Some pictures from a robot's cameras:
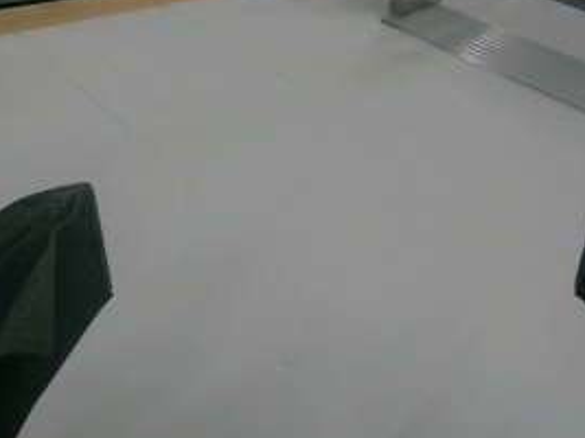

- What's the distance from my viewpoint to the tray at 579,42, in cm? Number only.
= 36.2
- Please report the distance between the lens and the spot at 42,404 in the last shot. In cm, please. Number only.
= 16.3
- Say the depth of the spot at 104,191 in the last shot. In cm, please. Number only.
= 24.4
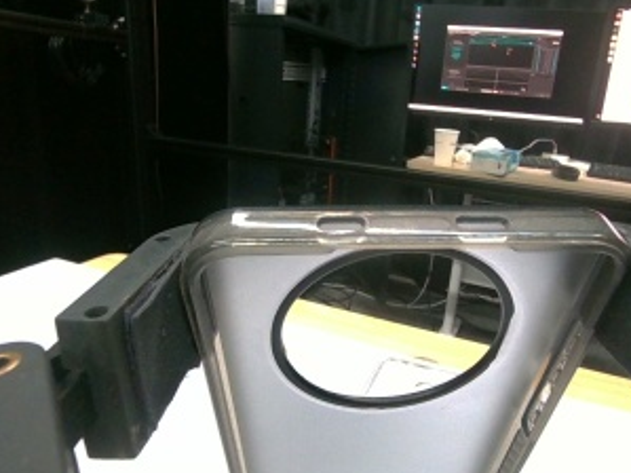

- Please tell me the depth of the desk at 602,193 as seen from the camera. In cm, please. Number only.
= 105.1
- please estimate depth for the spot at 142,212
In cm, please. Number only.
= 163.4
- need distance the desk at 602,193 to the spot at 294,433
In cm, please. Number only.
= 119.4
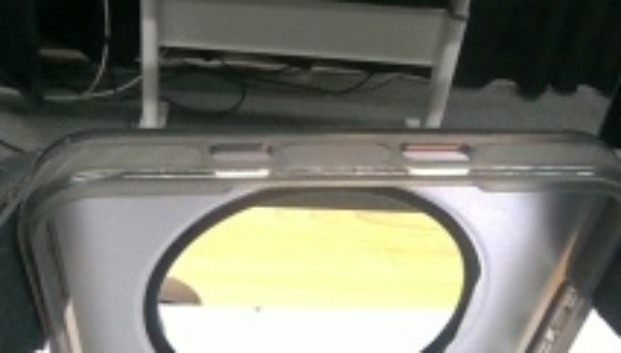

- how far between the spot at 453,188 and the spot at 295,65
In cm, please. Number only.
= 204.3
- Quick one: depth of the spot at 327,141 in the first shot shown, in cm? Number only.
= 29.3
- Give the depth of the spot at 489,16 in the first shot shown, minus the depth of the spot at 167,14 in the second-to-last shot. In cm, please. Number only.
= -111.5
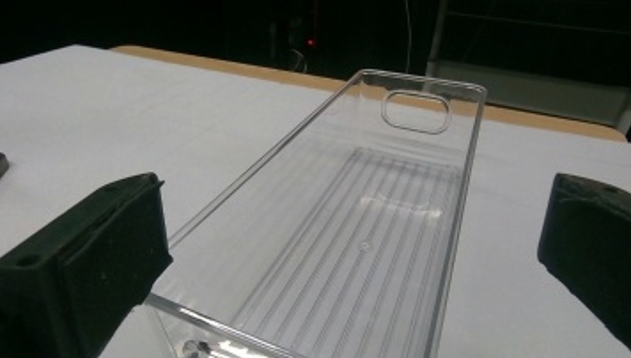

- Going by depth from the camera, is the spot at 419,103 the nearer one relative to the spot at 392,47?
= Yes.
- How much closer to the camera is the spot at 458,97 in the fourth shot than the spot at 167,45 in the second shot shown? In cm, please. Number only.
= 123.0
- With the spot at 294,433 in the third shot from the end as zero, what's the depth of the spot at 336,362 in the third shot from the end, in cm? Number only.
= 37.2
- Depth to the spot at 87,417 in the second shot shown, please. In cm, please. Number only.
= 7.1
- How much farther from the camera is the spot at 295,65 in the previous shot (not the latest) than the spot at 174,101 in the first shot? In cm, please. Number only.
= 177.5
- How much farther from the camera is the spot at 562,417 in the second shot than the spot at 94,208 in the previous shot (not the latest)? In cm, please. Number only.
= 31.3
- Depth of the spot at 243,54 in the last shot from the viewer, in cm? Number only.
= 167.0
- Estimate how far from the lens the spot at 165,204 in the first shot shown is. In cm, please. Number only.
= 24.0
